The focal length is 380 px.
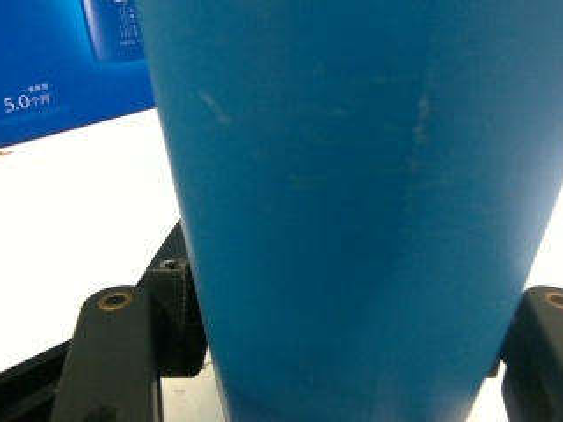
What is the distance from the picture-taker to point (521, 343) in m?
0.071

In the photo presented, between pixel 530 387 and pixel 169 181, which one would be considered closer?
pixel 530 387

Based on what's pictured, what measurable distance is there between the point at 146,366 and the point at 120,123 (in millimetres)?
307

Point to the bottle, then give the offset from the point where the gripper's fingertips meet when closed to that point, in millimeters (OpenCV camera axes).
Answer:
(380, 203), offset (3, -7, -70)

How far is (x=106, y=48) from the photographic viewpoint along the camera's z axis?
30.1 cm

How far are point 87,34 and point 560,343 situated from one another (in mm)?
337

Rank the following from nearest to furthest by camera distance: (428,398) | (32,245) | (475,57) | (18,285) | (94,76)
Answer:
1. (475,57)
2. (428,398)
3. (18,285)
4. (32,245)
5. (94,76)

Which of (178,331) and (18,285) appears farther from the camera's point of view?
(18,285)

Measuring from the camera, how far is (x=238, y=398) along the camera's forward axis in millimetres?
69

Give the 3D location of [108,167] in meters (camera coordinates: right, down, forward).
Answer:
(-0.121, -0.030, 0.265)

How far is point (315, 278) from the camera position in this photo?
0.159 feet

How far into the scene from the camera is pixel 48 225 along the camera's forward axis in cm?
21.5

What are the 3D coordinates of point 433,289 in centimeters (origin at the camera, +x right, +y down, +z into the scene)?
(1.9, 1.0, 4.9)

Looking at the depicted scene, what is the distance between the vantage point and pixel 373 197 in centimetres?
4.2

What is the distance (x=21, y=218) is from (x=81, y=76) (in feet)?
0.452

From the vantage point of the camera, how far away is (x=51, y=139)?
0.304 meters

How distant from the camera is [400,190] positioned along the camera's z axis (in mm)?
41

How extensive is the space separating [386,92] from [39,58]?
12.69 inches
